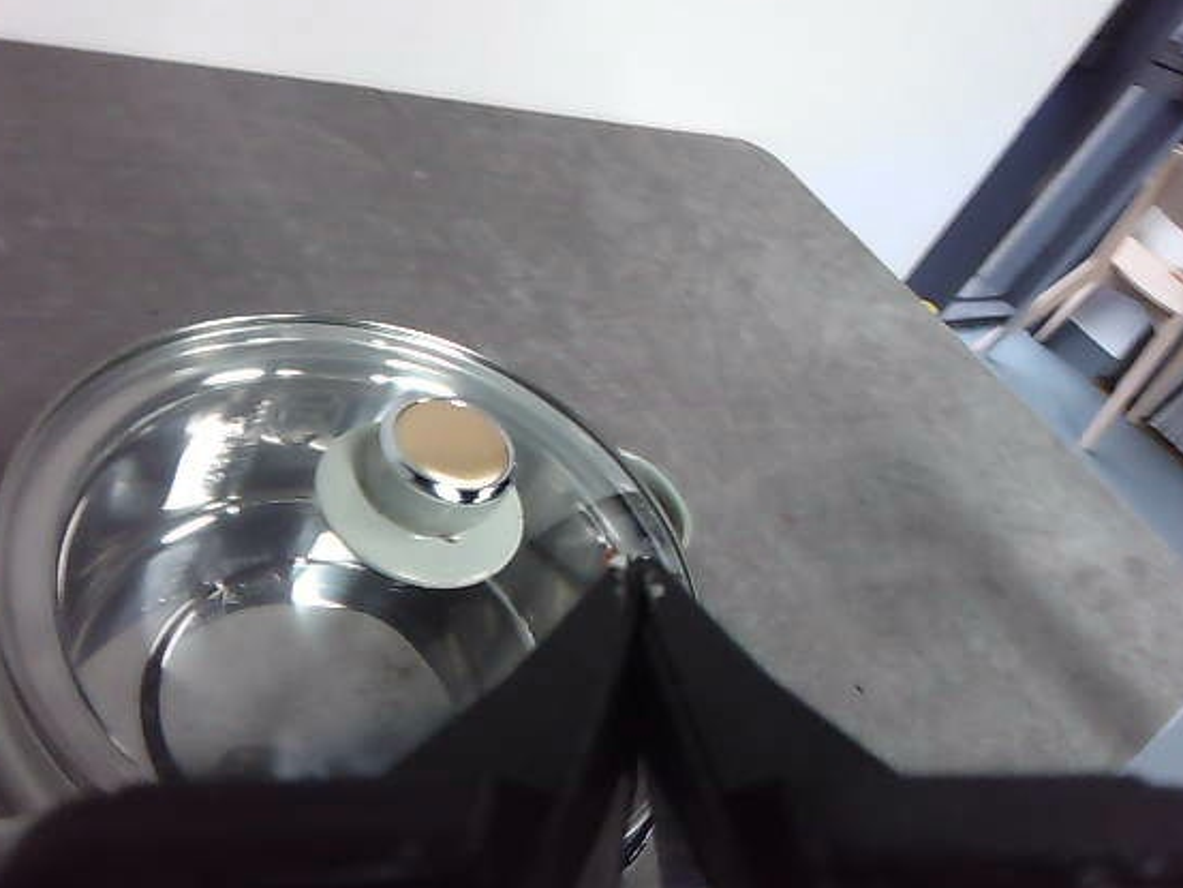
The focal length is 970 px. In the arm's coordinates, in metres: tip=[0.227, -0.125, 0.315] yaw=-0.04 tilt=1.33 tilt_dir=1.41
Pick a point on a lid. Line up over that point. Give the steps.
Lid: at (195, 501)
Going straight down, the gripper lands: below the picture
Error right in the picture ≈ -0.090 m
Error up in the picture ≈ 0.193 m
Picture right, in the arm's axes = (cos(yaw), sin(yaw)) = (cos(-0.04), sin(-0.04)) = (0.999, -0.040)
Picture up, in the arm's axes = (-sin(yaw), cos(yaw)) = (0.040, 0.999)
Move = error right · picture right + error up · picture up = -0.090 · (0.999, -0.040) + 0.193 · (0.040, 0.999) = (-0.082, 0.196) m
New position = tip + move = (0.227, -0.125) + (-0.082, 0.196) = (0.145, 0.071) m
Distance to move = √((-0.082)² + 0.196²) = 0.212 m
Lined up before moving (within 0.02 m)? 0.212 ≥ 0.02, so no
